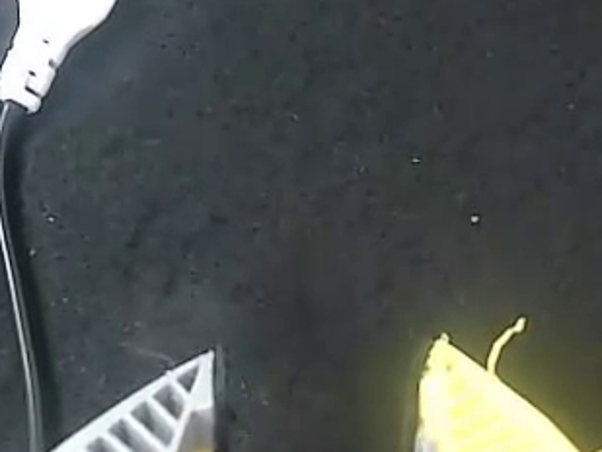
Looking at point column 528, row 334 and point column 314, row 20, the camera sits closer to point column 528, row 334.
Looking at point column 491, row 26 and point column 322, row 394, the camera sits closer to point column 322, row 394.
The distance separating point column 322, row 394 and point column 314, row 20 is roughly 3.3 inches.
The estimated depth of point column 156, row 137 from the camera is 7.2 inches.
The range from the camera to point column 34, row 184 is 7.0 inches.
